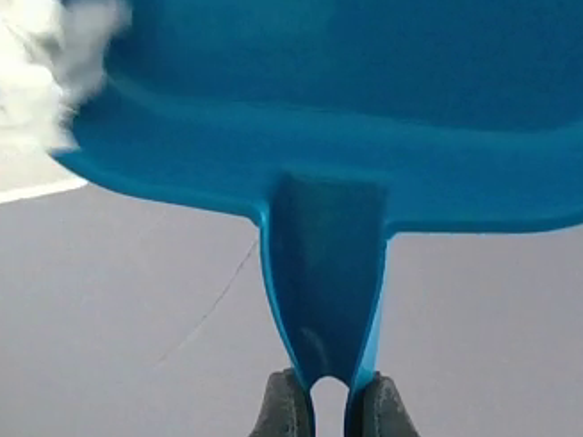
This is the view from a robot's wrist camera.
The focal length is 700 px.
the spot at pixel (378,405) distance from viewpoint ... 11.1 cm
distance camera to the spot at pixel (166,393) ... 36.0 cm
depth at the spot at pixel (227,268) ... 31.5 cm
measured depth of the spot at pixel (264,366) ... 32.5 cm
